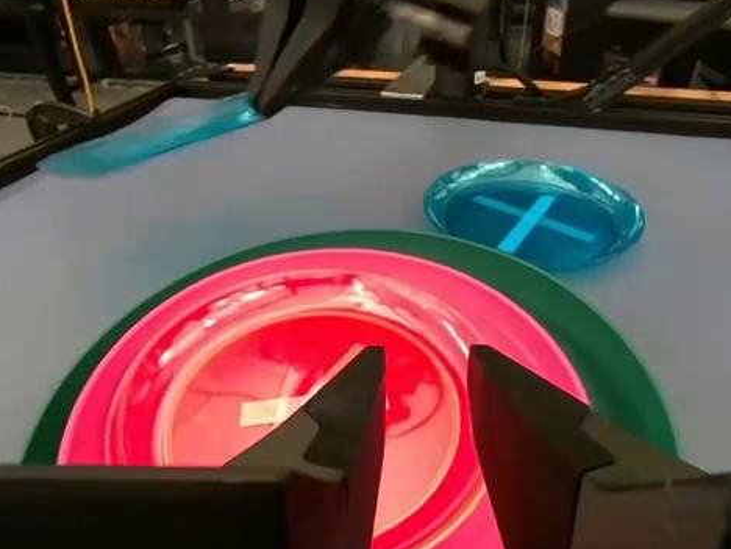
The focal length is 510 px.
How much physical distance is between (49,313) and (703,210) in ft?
1.534

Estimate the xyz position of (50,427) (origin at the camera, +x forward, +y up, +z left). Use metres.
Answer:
(0.199, -0.060, 0.123)

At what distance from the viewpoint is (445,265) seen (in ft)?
0.902

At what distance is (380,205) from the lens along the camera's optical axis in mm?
407

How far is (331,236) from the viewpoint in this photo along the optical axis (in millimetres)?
294

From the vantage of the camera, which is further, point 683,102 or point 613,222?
point 683,102

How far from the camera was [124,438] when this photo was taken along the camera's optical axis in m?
0.189

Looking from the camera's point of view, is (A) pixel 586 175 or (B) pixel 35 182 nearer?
(A) pixel 586 175

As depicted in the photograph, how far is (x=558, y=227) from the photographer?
14.37 inches

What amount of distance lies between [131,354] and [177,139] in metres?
0.110

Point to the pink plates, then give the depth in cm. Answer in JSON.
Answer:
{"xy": [295, 358], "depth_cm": 23.6}

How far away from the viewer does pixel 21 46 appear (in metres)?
3.876

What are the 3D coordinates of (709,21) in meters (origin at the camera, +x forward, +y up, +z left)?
(0.444, 0.228, -0.310)

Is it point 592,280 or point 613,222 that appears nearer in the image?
point 592,280

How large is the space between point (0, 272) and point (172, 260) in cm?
12.0

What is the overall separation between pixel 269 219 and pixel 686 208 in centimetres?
32.3

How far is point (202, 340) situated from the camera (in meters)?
0.231

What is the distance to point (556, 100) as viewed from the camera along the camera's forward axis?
0.534 m
